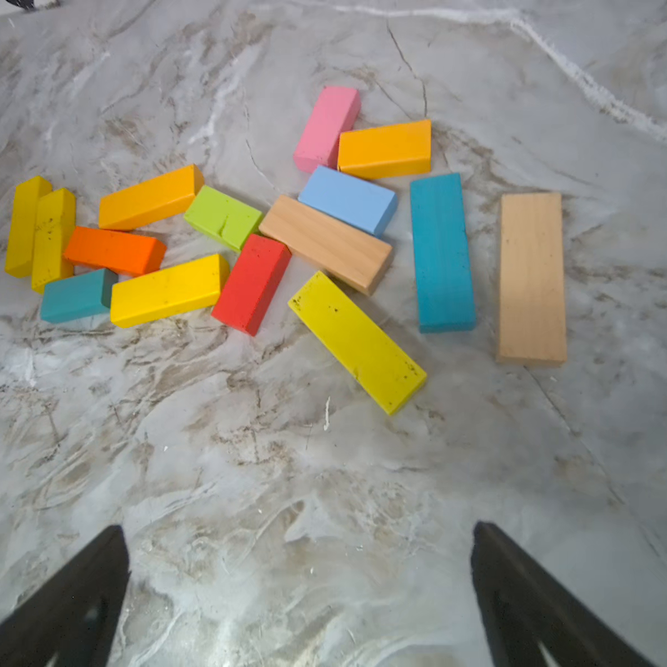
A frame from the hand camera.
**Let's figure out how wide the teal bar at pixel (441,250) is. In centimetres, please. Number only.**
2.9

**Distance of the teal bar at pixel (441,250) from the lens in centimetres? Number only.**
21.3

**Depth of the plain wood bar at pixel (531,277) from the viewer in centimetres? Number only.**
19.4

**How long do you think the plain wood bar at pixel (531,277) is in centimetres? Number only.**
9.0

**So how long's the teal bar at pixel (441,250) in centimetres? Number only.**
9.0

